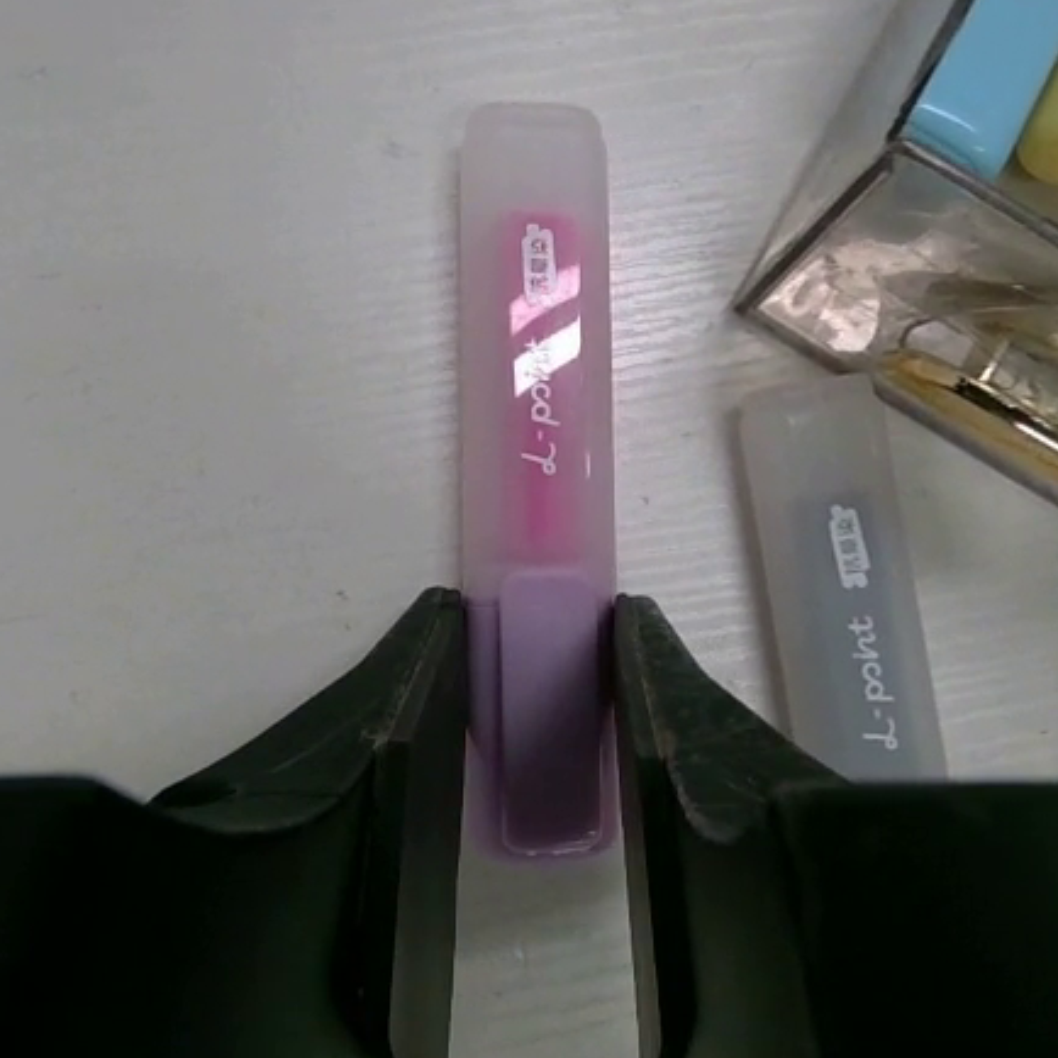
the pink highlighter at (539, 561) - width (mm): 24
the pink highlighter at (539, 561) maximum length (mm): 120
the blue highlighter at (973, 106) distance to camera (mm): 148
